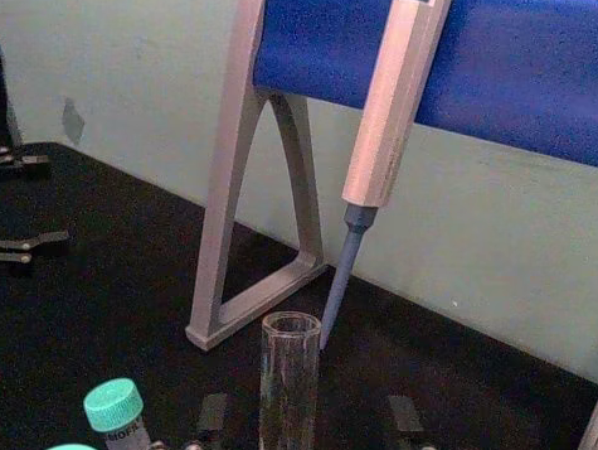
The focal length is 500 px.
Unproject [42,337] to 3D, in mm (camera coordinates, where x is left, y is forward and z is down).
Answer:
(216, 404, 94)

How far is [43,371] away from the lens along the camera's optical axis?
36.9 cm

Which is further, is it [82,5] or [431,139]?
[82,5]

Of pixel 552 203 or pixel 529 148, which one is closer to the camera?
pixel 529 148

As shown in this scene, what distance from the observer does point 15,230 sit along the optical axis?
1.845 feet

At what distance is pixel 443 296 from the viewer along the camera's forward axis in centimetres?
44.9

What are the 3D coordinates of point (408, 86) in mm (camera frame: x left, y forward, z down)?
(-53, 248, -67)

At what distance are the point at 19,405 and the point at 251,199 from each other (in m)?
0.313

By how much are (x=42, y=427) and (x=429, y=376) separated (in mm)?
284

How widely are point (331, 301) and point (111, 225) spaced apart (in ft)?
1.222

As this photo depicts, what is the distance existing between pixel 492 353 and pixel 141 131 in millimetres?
502

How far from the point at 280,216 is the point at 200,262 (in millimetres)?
178

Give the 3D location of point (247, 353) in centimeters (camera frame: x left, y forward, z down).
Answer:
(4.2, 39.7, 10.5)

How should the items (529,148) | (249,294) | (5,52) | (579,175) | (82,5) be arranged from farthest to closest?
(5,52)
(82,5)
(249,294)
(579,175)
(529,148)

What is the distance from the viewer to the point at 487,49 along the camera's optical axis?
245 mm

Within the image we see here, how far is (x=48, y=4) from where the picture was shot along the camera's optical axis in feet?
2.241

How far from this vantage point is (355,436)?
0.330 m

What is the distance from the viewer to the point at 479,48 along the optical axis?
0.811 feet

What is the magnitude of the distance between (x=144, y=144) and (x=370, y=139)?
1.582 feet

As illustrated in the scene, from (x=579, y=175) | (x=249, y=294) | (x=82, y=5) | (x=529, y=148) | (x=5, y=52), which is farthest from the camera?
(x=5, y=52)

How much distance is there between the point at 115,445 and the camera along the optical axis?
196mm

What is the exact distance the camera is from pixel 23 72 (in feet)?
2.632

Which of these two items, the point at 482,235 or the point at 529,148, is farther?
the point at 482,235
